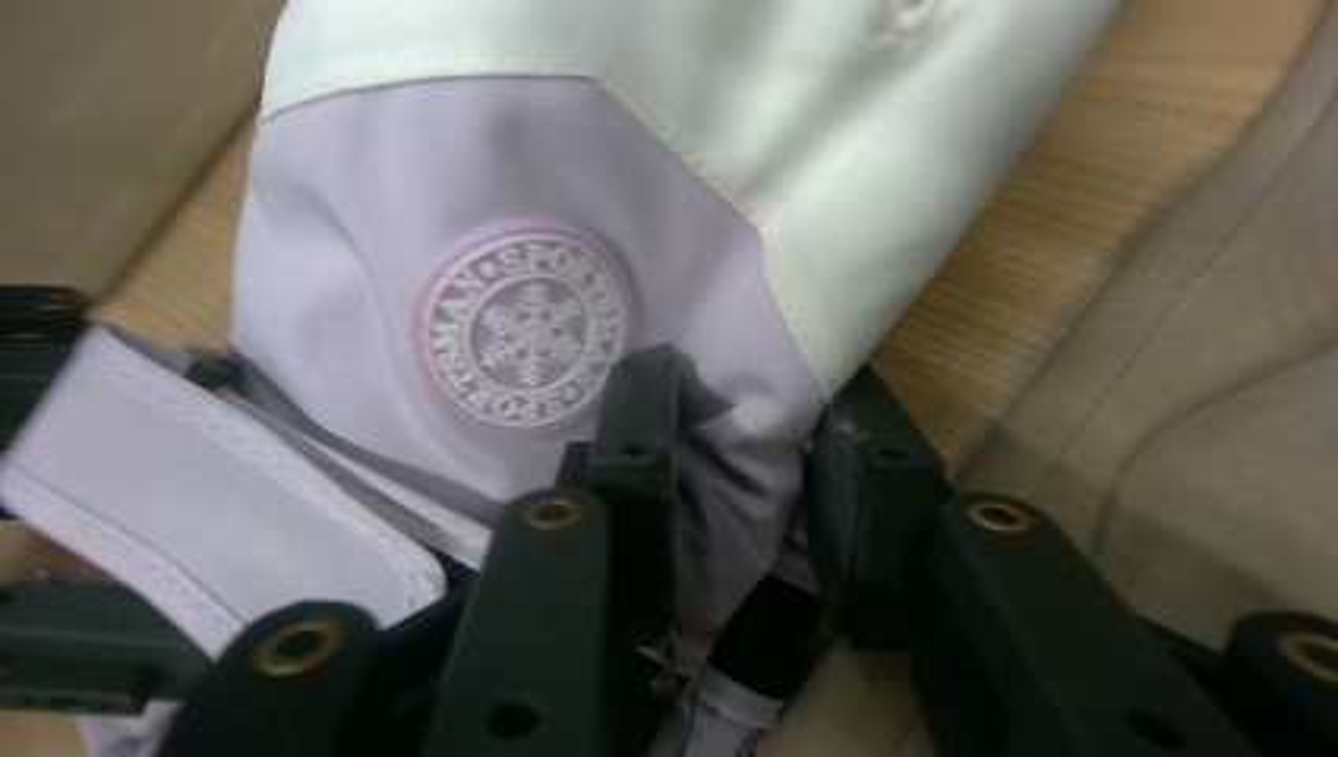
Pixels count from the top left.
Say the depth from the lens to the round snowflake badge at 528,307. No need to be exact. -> The depth is 0.09m.
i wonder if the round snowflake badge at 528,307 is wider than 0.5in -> yes
